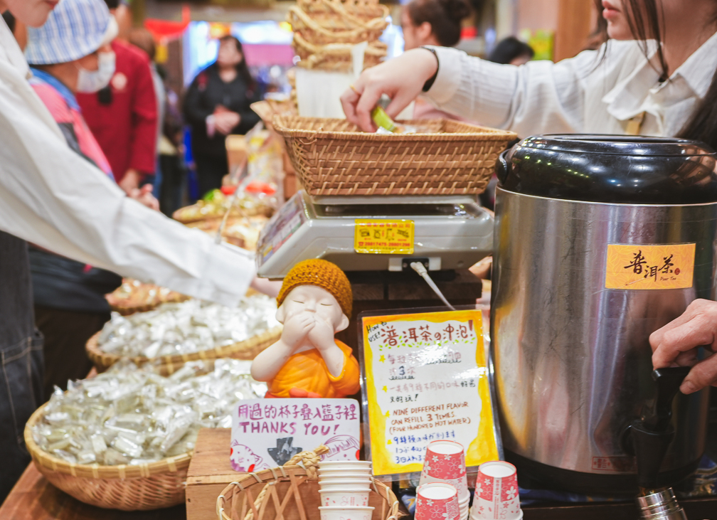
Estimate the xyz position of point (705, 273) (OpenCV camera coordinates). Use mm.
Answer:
(430, 17, 967)

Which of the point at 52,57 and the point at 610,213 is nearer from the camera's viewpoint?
the point at 610,213

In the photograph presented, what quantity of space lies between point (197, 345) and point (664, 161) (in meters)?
1.37

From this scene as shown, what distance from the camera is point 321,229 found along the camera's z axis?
118 cm

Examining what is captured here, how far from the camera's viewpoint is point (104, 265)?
1634mm

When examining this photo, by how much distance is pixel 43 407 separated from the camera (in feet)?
4.92

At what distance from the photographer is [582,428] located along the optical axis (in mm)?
960

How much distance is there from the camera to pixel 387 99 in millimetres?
1748

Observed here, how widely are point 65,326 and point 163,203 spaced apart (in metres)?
4.80

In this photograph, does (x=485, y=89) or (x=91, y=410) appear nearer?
(x=91, y=410)

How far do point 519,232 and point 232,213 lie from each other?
2292mm

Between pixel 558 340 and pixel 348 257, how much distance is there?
37 centimetres

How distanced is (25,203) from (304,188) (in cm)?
60

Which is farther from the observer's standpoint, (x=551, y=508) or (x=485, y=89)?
(x=485, y=89)

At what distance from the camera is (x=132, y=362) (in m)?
1.89

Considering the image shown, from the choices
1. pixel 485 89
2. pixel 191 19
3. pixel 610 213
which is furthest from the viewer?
pixel 191 19

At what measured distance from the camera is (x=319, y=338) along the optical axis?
106 cm

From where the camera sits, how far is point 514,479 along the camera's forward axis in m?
0.88

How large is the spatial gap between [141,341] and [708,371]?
4.90 feet

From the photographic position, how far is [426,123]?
1.76 metres

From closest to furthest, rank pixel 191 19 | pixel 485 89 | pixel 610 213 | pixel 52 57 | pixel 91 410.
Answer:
pixel 610 213 → pixel 91 410 → pixel 485 89 → pixel 52 57 → pixel 191 19

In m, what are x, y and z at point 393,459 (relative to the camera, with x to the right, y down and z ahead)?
(0.05, 0.27, 1.02)

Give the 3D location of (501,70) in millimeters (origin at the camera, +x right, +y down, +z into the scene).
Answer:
(322, -425, 1794)
